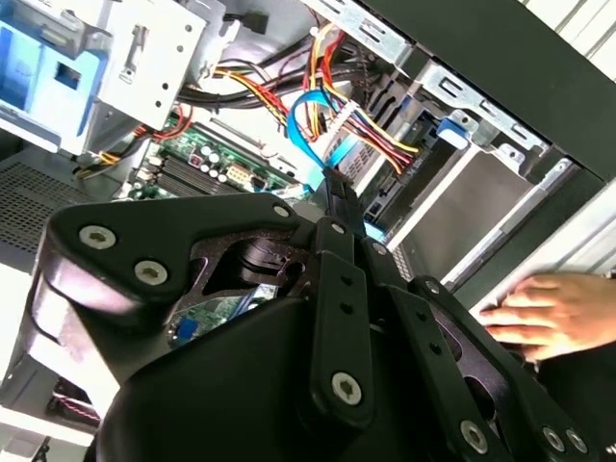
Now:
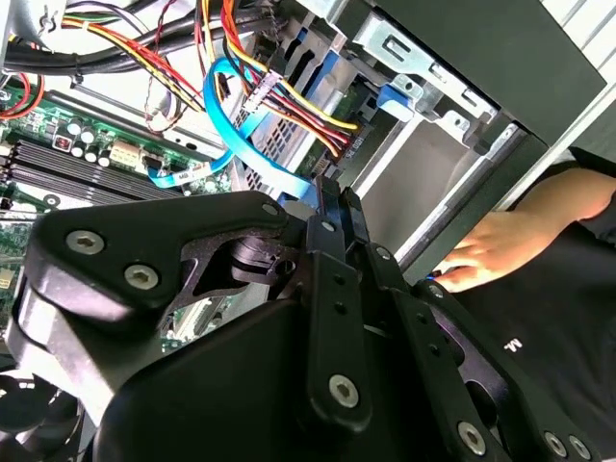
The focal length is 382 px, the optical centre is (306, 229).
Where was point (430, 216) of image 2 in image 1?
[485, 238]
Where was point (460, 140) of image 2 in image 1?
[516, 171]
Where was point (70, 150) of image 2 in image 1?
[200, 167]
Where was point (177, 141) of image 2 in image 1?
[280, 169]
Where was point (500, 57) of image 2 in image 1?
[545, 97]
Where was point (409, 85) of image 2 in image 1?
[465, 119]
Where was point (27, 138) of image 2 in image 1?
[173, 155]
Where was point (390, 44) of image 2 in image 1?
[445, 84]
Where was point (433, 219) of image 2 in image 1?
[488, 242]
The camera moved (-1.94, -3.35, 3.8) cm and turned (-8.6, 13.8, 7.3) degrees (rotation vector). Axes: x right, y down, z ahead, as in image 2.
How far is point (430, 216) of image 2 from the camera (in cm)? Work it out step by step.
Match in image 1: (485, 238)
Lens distortion: small
With the camera's turn undone = (485, 238) rotated by (8.6, -13.8, -7.3) degrees = (380, 166)
Disparity in x = 380 - 430 = -50 px
Pixels from centre = 380 - 306 = 74 px
Depth = (focal length * move right - pixels from centre * move ahead) / disparity = (382 * (-1.94) - 74 * 3.8) / (-50) = (-741.08 - 281.2) / (-50) = -1022.28 / (-50) = 20.4 cm
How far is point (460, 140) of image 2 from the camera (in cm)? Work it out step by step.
Match in image 1: (516, 171)
Lens distortion: small
With the camera's turn undone = (516, 171) rotated by (8.6, -13.8, -7.3) degrees = (402, 99)
Disparity in x = 402 - 460 = -58 px
Pixels from centre = 402 - 306 = 96 px
Depth = (focal length * move right - pixels from centre * move ahead) / disparity = (382 * (-1.94) - 96 * 3.8) / (-58) = (-741.08 - 364.8) / (-58) = -1105.88 / (-58) = 19.1 cm
